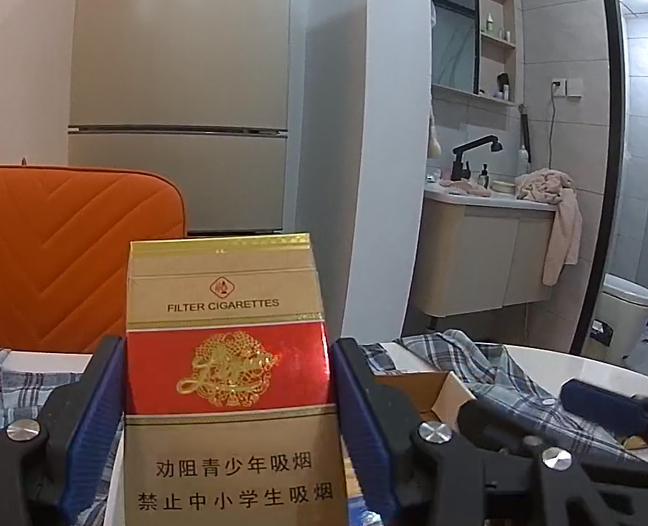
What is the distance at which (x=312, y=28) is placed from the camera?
56.43 inches

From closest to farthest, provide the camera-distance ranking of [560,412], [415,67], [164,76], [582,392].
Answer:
[582,392]
[560,412]
[164,76]
[415,67]

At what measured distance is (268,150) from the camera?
1022 mm

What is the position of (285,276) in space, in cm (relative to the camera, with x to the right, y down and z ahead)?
(-1.0, 0.4, 11.9)

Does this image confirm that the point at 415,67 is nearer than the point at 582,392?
No

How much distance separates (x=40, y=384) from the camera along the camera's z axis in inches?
11.95

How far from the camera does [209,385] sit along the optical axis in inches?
4.09

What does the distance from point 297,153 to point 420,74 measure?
0.567 m

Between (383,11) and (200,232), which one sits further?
(383,11)

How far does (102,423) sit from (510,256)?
5.514 feet

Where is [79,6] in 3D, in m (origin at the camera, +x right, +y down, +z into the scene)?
(-0.513, -0.570, 0.740)

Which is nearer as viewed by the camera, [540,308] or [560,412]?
[560,412]

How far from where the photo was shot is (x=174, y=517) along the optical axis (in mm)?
90

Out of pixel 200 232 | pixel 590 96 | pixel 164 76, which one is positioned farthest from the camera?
pixel 590 96

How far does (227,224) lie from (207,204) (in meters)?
0.069

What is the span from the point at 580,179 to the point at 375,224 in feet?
3.855

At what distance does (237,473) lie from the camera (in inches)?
3.74

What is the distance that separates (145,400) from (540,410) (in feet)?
1.111

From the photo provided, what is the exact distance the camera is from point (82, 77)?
2.598 ft

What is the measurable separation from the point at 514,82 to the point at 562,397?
211.6cm

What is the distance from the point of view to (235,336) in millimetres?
110

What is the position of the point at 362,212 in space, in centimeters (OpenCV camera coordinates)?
(11.1, -14.4, 126.2)

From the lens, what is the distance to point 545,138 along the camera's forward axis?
1914 mm
